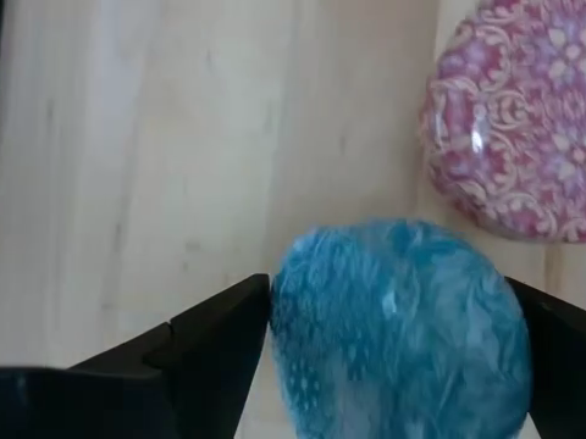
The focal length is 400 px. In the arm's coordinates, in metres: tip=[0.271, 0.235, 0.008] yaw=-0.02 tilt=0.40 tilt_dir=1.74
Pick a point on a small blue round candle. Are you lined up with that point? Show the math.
Small blue round candle: at (398, 323)
Going straight down, the gripper lands at: (378, 292)
Gap right in the picture ≈ 0.004 m
Gap up in the picture ≈ -0.003 m
Picture right, in the arm's axes = (cos(yaw), sin(yaw)) = (cos(-0.02), sin(-0.02)) = (1.000, -0.020)
Picture up, in the arm's axes = (-sin(yaw), cos(yaw)) = (0.020, 1.000)
Move = gap right · picture right + gap up · picture up = 0.004 · (1.000, -0.020) + (-0.003) · (0.020, 1.000) = (0.004, -0.003) m
Target = tip + move = (0.271, 0.235) + (0.004, -0.003) = (0.275, 0.232) m
Length of the move = √(0.004² + (-0.003)²) = 0.005 m
Lined up (within 0.02 m)? 0.005 < 0.02, so yes
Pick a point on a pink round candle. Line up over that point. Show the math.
Pink round candle: at (563, 116)
Going straight down, the gripper lands at: (378, 292)
Gap right in the picture ≈ 0.041 m
Gap up in the picture ≈ 0.041 m
Picture right, in the arm's axes = (cos(yaw), sin(yaw)) = (cos(-0.02), sin(-0.02)) = (1.000, -0.020)
Picture up, in the arm's axes = (-sin(yaw), cos(yaw)) = (0.020, 1.000)
Move = gap right · picture right + gap up · picture up = 0.041 · (1.000, -0.020) + 0.041 · (0.020, 1.000) = (0.042, 0.040) m
Target = tip + move = (0.271, 0.235) + (0.042, 0.040) = (0.313, 0.275) m
Length of the move = √(0.042² + 0.040²) = 0.058 m
Lined up before moving (within 0.02 m)? 0.058 ≥ 0.02, so no
